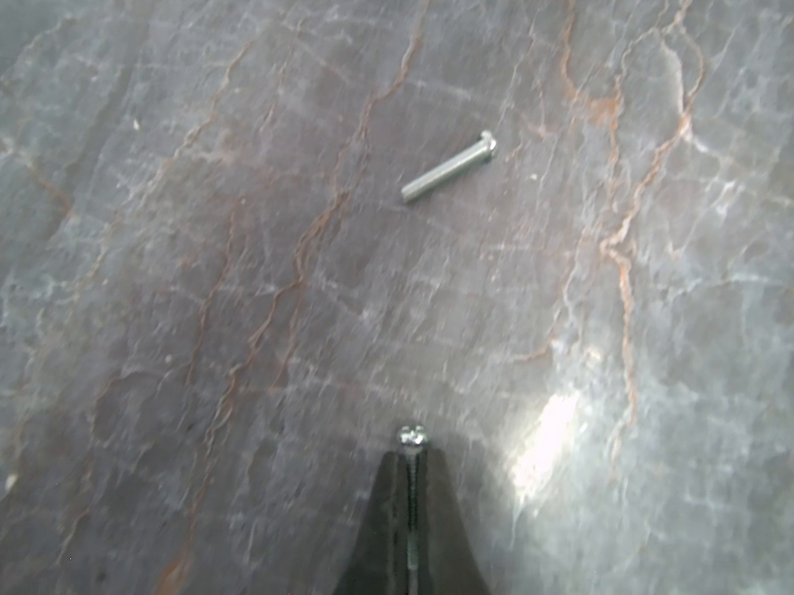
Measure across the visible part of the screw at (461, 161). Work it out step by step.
Physical size ≈ 3.4 cm
Edge pixels: (405, 201), (494, 139)
Apparent size = sqrt((494 - 405)^2 + (201 - 139)^2) = 108 px
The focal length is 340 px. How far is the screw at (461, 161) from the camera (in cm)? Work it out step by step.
Depth = focal length * physical size / apparent size = 340 * 3.4 / 108 = 10.7 cm
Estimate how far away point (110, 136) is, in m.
0.12
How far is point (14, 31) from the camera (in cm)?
12.5
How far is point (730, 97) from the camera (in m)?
0.12
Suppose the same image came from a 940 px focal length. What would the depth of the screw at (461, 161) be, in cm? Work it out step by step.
Depth = focal length * physical size / apparent size = 940 * 3.4 / 108 = 29.6 cm
